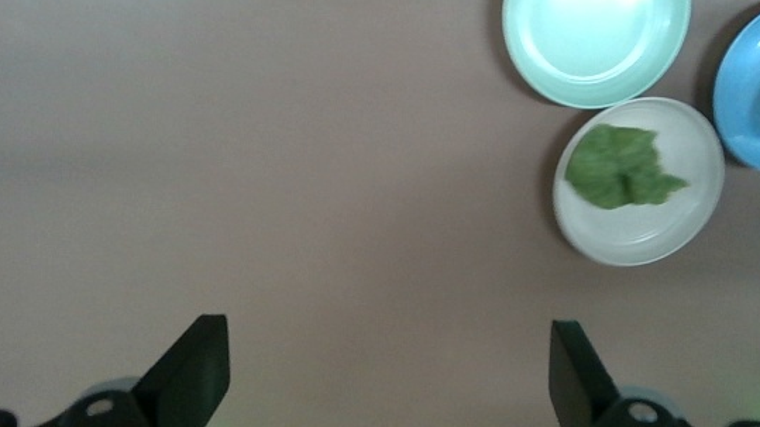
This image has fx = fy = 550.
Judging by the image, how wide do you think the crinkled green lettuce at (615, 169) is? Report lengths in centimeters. 9.5
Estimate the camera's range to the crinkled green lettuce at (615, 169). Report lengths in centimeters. 59.7
